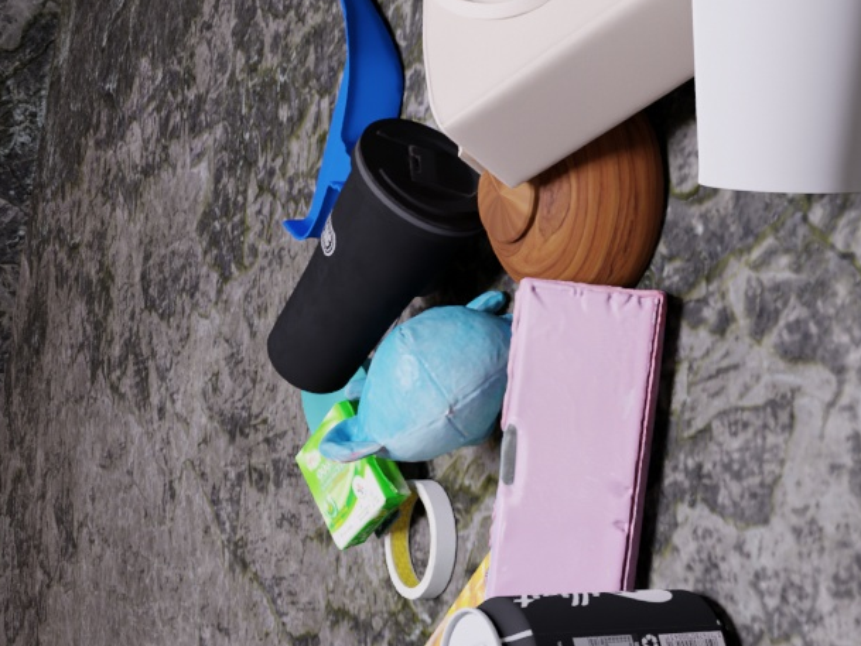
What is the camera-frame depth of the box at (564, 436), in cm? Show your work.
Edge pixels: (592, 284), (562, 592)
Real span across the line of sight ≈ 18.6 cm
Span in the image = sqrt((592 - 562)^2 + (592 - 284)^2) = 309 px
Focal length ≈ 1300 px
Depth = focal length * real span / span in the image = 1300 * 18.6 / 309 = 78.3 cm
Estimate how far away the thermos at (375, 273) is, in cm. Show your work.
Edge pixels: (441, 132), (321, 393)
Real span across the line of sight ≈ 21.0 cm
Span in the image = sqrt((441 - 321)^2 + (393 - 132)^2) = 287 px
Depth = focal length * real span / span in the image = 1300 * 21.0 / 287 = 95.1 cm
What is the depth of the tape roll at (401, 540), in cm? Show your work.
Edge pixels: (421, 479), (420, 600)
Real span across the line of sight ≈ 9.7 cm
Span in the image = sqrt((421 - 420)^2 + (600 - 479)^2) = 121 px
Depth = focal length * real span / span in the image = 1300 * 9.7 / 121 = 104.2 cm
